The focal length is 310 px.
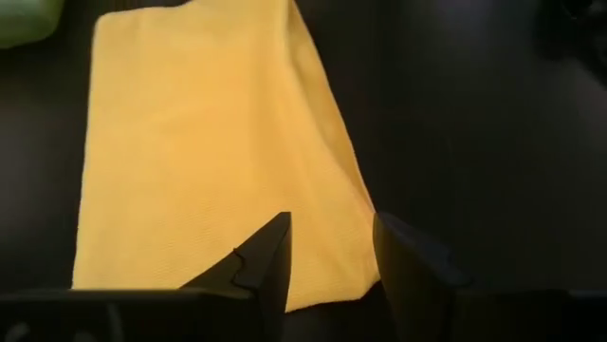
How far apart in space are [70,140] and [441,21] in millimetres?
316

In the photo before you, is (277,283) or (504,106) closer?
(277,283)

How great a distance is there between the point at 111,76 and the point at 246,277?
282 millimetres

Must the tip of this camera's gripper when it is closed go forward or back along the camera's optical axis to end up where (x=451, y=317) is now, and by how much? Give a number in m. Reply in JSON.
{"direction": "back", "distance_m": 0.050}

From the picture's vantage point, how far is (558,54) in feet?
0.706

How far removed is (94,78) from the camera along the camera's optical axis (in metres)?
0.271

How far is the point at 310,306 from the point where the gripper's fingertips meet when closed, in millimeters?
82

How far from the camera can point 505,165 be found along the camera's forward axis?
188mm

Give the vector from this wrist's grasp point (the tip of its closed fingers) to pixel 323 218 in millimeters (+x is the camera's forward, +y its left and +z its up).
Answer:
(76, -1, -8)

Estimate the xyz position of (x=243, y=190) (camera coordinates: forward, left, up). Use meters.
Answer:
(0.202, 0.041, -0.011)

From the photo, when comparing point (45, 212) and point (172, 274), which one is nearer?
point (172, 274)

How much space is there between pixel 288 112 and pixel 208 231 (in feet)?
0.319

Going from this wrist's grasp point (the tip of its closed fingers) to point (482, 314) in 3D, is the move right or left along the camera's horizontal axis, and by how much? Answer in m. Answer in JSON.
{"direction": "right", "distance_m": 0.020}

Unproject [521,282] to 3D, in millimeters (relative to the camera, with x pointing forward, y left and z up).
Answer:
(161, -114, -58)

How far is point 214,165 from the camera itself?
214mm

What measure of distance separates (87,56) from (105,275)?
21.8 centimetres

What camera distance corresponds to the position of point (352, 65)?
0.780ft

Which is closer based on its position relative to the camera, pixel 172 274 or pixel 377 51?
pixel 172 274

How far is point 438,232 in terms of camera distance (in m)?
0.178

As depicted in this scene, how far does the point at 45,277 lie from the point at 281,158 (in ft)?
0.574

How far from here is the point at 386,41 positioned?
0.243m

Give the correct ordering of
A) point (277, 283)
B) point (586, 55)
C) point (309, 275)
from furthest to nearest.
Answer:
1. point (586, 55)
2. point (309, 275)
3. point (277, 283)

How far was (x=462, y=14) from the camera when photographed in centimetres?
24.3

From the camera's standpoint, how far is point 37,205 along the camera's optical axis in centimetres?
22.7

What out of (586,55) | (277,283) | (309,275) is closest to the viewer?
(277,283)

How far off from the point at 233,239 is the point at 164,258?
0.046 meters

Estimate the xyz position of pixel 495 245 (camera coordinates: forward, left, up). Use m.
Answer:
(0.170, -0.106, -0.040)
